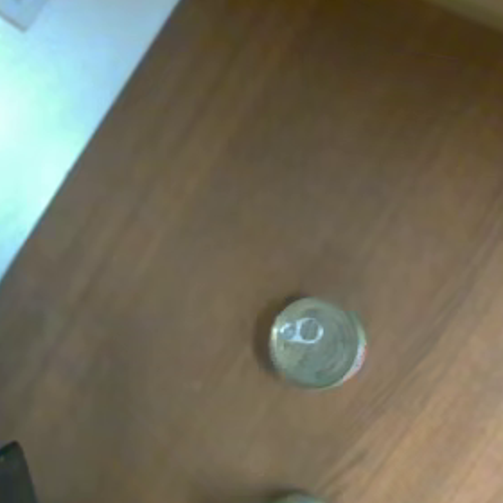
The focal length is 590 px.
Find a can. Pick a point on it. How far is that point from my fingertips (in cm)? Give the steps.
Where the fingertips would meet: at (336, 472), depth ≈ 9.5 cm
Can: at (317, 344), depth ≈ 47.7 cm
Ahead = object depth - fingertip depth = 47.7 - 9.5 = 38.2 cm
Right of the fingertips ≈ -1.7 cm
Down from the fingertips ≈ 3.5 cm
Distance = sqrt(ahead^2 + right^2 + down^2) = sqrt(38.2^2 + (-1.7)^2 + 3.5^2) = 38.4 cm
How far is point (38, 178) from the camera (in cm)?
59.2
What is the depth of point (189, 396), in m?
0.533
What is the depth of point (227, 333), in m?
0.534
